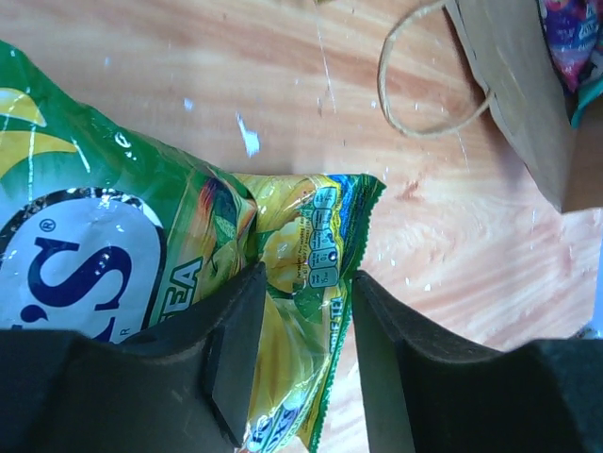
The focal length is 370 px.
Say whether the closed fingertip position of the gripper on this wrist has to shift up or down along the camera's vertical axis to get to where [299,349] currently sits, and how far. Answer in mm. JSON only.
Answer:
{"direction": "down", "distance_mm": 27}

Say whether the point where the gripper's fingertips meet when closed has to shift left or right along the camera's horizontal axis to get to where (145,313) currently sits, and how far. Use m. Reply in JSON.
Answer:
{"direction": "left", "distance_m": 0.043}

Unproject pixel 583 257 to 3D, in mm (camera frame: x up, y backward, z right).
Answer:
(-38, -508, 386)

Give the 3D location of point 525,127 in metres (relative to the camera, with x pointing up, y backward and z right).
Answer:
(0.080, -0.288, 0.172)

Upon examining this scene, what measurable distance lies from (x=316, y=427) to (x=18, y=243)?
13.5 cm

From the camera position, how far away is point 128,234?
9.1 cm

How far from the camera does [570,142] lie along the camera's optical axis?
0.336 metres

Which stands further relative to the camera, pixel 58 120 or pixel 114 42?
pixel 114 42

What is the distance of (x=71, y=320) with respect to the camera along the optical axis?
85 millimetres

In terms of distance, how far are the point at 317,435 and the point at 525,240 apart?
30.2cm

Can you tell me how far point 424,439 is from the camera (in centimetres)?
6.3

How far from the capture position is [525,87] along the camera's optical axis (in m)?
0.304

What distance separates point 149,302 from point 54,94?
5.4 cm

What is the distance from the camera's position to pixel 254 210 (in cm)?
13.3

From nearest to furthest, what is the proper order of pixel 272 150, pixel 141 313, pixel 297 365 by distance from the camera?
1. pixel 141 313
2. pixel 297 365
3. pixel 272 150

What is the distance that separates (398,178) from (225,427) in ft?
0.558

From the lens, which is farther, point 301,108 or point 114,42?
point 301,108

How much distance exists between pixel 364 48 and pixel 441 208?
120mm

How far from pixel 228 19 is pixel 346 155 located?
82mm

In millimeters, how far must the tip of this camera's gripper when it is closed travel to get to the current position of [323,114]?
79

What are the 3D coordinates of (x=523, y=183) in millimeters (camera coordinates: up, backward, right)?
(43, -342, 203)

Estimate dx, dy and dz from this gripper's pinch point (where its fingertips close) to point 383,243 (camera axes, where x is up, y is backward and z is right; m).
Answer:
(0.011, -0.068, 0.046)

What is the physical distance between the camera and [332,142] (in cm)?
18.2

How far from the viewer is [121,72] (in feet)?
0.391

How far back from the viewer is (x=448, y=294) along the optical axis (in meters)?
0.274

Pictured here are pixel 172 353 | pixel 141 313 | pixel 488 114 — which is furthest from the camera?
pixel 488 114

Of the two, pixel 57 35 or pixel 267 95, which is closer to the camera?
pixel 57 35
